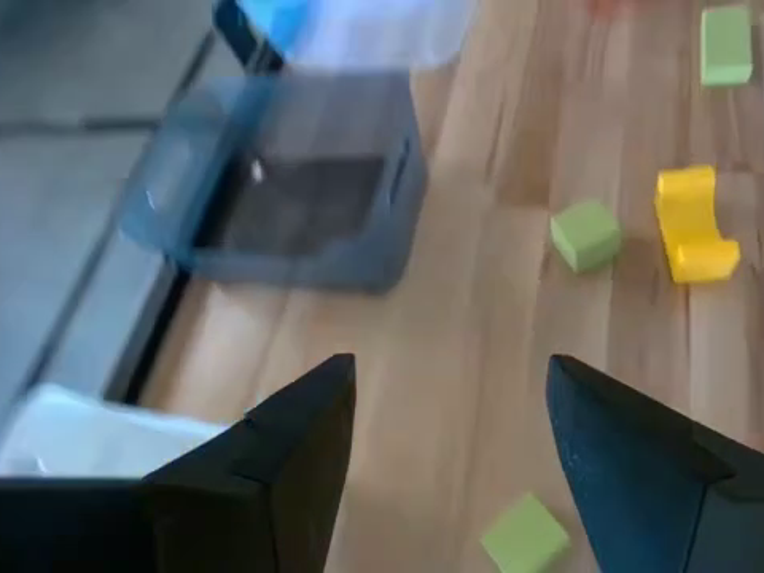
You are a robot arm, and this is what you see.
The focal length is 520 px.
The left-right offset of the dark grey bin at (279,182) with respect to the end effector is 126mm to the left.
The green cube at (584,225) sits 228mm from the gripper's fingertips.
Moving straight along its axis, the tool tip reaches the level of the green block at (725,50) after 296mm.
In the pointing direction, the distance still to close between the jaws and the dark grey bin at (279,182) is 351mm.
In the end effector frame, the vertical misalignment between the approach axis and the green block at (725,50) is 92mm up.
